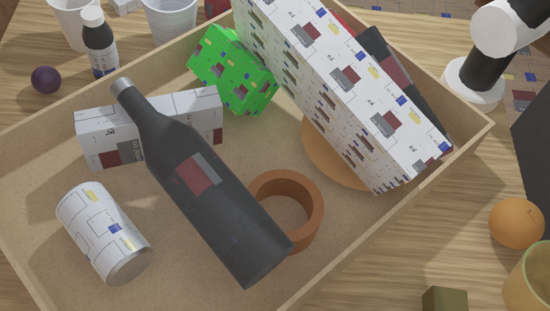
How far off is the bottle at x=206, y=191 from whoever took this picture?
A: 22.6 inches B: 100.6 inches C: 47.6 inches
A: 22.6 inches
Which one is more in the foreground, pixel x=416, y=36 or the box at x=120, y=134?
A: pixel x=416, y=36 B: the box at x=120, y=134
B: the box at x=120, y=134
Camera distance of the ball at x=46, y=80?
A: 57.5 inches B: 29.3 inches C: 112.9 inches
B: 29.3 inches
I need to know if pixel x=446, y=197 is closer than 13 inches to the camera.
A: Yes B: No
B: No
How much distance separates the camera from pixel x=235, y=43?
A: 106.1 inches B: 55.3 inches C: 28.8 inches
C: 28.8 inches
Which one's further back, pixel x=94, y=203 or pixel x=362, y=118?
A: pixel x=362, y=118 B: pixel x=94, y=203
B: pixel x=94, y=203
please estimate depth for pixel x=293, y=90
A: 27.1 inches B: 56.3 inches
A: 27.1 inches
